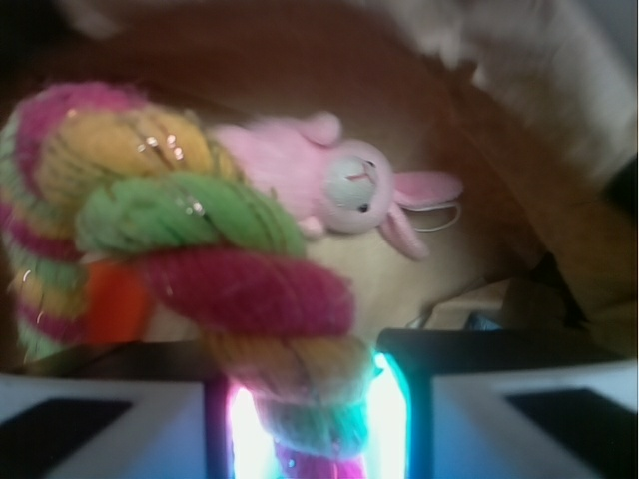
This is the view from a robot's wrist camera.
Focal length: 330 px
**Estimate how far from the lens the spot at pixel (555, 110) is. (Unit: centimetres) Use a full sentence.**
The z-distance from the camera to the spot at pixel (555, 110) is 7.6 cm.

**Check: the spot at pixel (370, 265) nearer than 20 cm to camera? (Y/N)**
Y

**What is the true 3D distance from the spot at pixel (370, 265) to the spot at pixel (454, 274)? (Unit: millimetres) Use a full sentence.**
The actual distance between the spot at pixel (370, 265) and the spot at pixel (454, 274) is close to 45 mm.

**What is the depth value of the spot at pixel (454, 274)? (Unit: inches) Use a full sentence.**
From where the picture was taken, the spot at pixel (454, 274) is about 6.5 in away.

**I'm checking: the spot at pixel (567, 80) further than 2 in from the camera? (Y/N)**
Y

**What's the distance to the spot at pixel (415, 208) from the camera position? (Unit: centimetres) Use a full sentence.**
From the viewpoint of this photo, the spot at pixel (415, 208) is 15.4 cm away.

